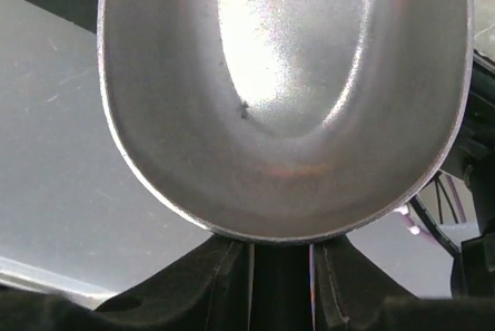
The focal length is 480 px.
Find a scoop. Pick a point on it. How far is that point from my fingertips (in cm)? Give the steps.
Where the fingertips would meet: at (284, 208), depth: about 14.9 cm
Scoop: at (286, 88), depth: about 13.6 cm
Ahead = object depth - fingertip depth = 13.6 - 14.9 = -1.3 cm
Right of the fingertips: about 0.1 cm
Down from the fingertips: about -3.5 cm
Distance = sqrt(ahead^2 + right^2 + down^2) = sqrt((-1.3)^2 + 0.1^2 + (-3.5)^2) = 3.7 cm
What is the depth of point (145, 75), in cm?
11.6
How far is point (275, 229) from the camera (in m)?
0.111
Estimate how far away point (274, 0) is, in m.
0.131
